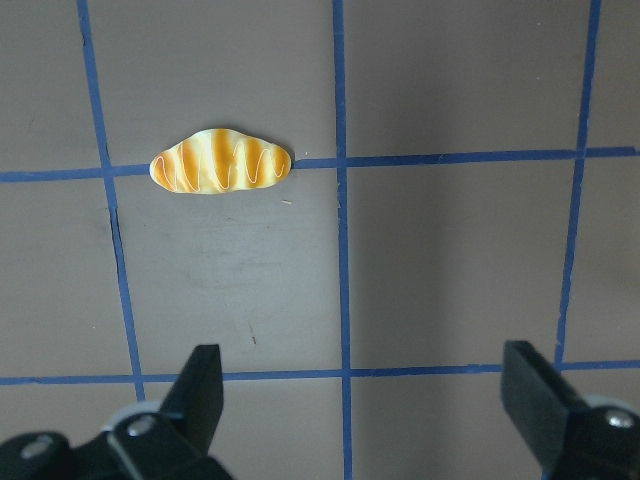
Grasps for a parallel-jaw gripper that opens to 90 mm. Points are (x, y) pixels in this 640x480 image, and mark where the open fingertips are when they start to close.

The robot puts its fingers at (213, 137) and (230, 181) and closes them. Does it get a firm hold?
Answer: No

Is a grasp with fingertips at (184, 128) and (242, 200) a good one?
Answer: Yes

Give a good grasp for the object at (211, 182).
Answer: [[220, 118], [224, 200]]

